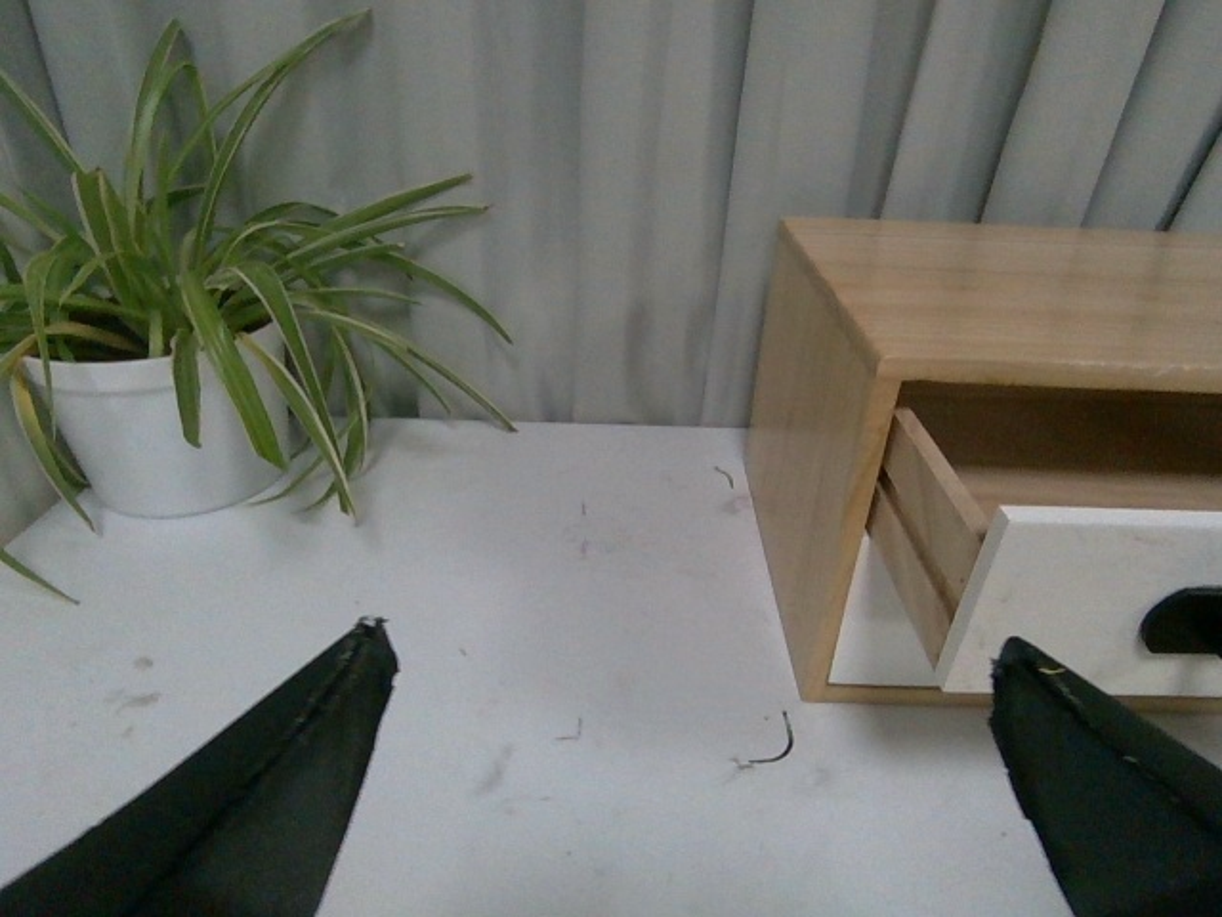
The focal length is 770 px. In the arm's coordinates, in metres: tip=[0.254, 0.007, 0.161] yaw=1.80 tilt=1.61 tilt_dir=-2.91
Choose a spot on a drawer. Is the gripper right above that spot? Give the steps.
Drawer: at (1089, 595)
Spot straight below the gripper: below the picture
Gap right in the picture ≈ 0.156 m
Gap up in the picture ≈ 0.126 m
Picture right, in the arm's axes = (cos(yaw), sin(yaw)) = (cos(1.80), sin(1.80)) = (-0.227, 0.974)
Picture up, in the arm's axes = (-sin(yaw), cos(yaw)) = (-0.974, -0.227)
Move = gap right * picture right + gap up * picture up = 0.156 * (-0.227, 0.974) + 0.126 * (-0.974, -0.227) = (-0.158, 0.123) m
Target = tip + move = (0.254, 0.007) + (-0.158, 0.123) = (0.096, 0.130) m
Distance to move = sqrt((-0.158)^2 + 0.123^2) = 0.200 m
Lined up (within 0.02 m)? 0.200 >= 0.02, so no
